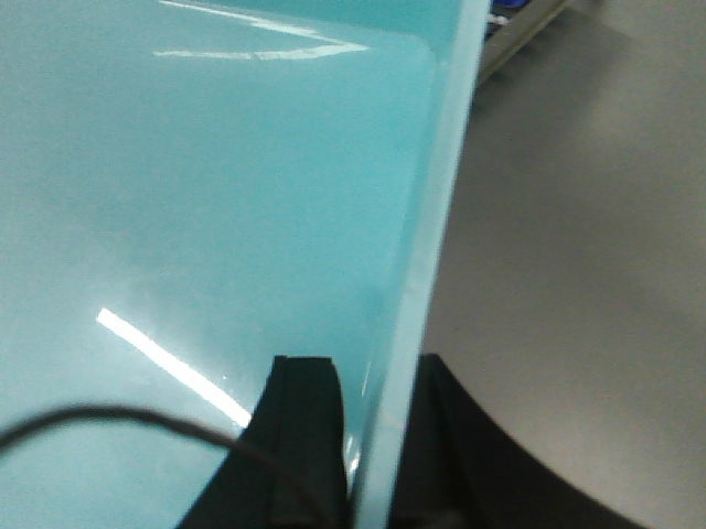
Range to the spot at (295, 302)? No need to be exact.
17 cm.
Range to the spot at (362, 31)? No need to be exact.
19 cm.
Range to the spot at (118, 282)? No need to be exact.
17 cm.
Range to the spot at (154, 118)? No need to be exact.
19 cm.
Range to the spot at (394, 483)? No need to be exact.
8 cm.
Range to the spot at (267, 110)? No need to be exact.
19 cm.
